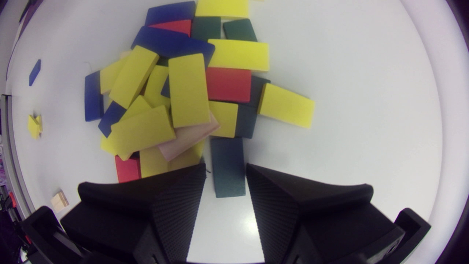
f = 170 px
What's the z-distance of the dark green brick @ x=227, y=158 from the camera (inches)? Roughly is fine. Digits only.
4
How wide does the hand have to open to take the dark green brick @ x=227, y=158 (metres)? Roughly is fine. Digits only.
0.02
